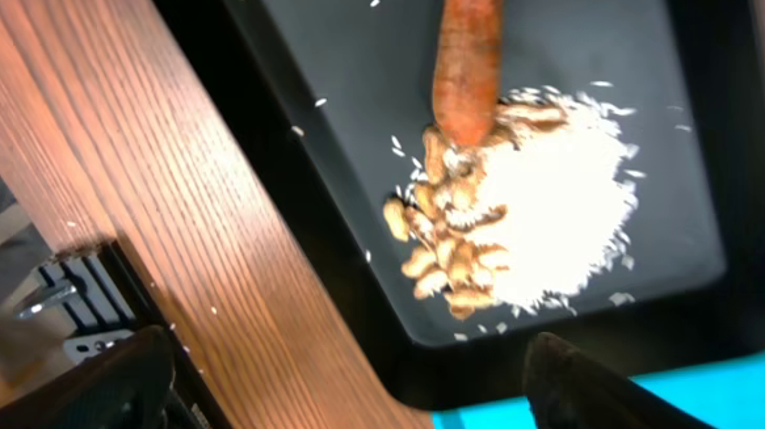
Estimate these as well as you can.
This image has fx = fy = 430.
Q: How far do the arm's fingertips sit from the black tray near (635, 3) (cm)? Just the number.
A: 17.5
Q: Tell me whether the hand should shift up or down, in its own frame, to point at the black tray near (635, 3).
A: up
